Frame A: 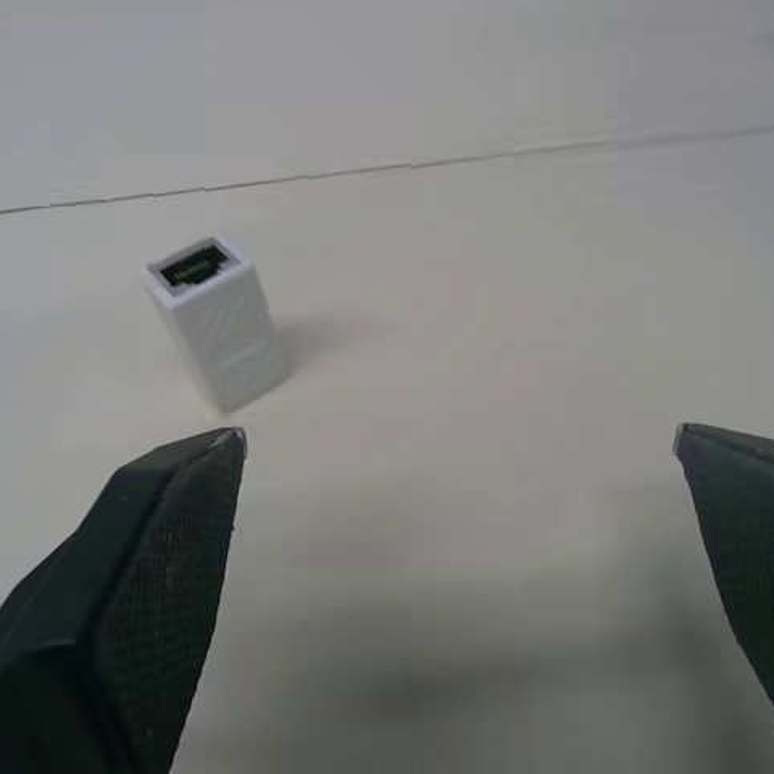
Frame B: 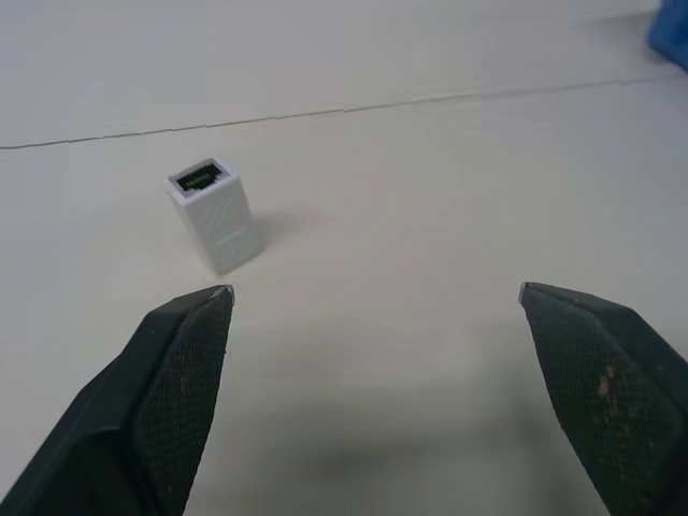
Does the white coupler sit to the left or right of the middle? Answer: left
